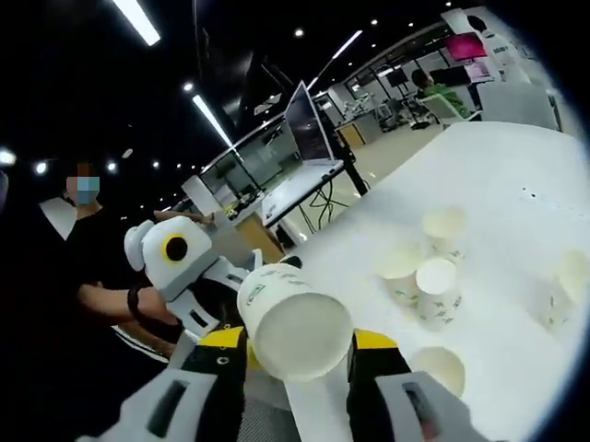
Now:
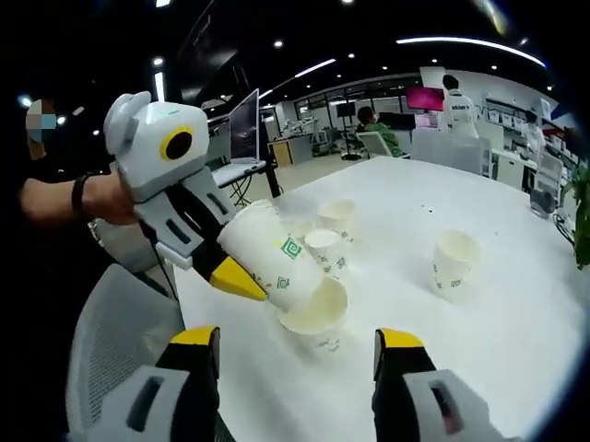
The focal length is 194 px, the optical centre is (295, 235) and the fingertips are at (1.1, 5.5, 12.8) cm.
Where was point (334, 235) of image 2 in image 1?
[448, 269]
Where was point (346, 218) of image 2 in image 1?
[455, 234]
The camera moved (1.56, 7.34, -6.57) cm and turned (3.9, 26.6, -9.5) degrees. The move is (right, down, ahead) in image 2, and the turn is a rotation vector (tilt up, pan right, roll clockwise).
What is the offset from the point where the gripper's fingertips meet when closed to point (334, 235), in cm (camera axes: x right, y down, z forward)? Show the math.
Match in image 1: (448, 269)
Lens distortion: too large to triangulate
Estimated depth ≈ 28.4 cm
Right of the camera = (x − centre x) × depth / focal length = (334 − 295) × 28.4 / 194 = 5.7 cm
Down from the camera = (y − centre y) × depth / focal length = (235 − 235) × 28.4 / 194 = 0.0 cm
From the fingertips = (right, down, depth) − fingertips = (5.7, 0.0, 28.4) − (1.1, 5.5, 12.8) = (4.6, -5.5, 15.6) cm
Between the fingers? no
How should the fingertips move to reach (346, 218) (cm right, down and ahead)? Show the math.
Match in image 1: (455, 234)
Lens distortion: too large to triangulate
Estimated depth ≈ 33.2 cm
Right of the camera ≈ 8.9 cm
Down from the camera ≈ -3.0 cm
From the fingertips = (right, down, depth) − fingertips = (8.9, -3.0, 33.2) − (1.1, 5.5, 12.8) = (7.8, -8.5, 20.4) cm
Between the fingers? no
